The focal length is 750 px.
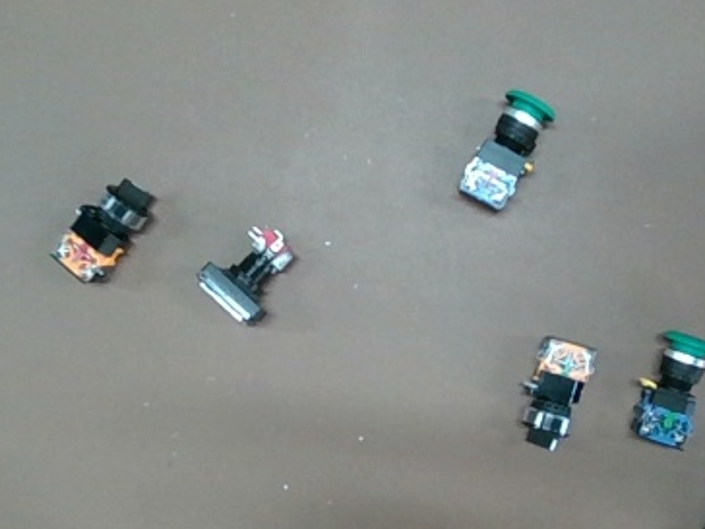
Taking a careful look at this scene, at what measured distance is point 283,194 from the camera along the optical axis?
0.559 meters

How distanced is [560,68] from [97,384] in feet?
1.352

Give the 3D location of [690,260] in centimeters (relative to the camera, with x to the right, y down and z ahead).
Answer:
(24.3, -0.3, 52.9)

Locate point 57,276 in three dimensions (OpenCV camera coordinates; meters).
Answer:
(-0.221, 0.010, 0.574)

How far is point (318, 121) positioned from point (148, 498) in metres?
0.310

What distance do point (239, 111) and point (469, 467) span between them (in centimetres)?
31.1

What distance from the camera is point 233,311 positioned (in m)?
0.532

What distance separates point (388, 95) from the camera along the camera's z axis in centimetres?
55.4

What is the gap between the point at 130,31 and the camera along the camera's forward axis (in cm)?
57.5

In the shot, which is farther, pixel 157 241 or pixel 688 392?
pixel 157 241

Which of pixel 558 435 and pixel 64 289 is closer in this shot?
pixel 558 435

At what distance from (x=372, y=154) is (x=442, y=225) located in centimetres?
7.2

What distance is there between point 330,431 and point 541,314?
17.7cm

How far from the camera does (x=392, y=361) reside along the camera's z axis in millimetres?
547

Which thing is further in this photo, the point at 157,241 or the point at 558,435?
the point at 157,241

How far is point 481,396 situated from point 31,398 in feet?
1.114

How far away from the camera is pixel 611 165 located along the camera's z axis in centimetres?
53.7

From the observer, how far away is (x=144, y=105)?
57.2 cm

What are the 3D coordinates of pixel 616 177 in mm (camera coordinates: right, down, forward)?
(190, -62, 536)

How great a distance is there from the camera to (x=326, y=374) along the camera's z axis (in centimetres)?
55.1

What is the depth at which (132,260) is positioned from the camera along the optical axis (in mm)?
568
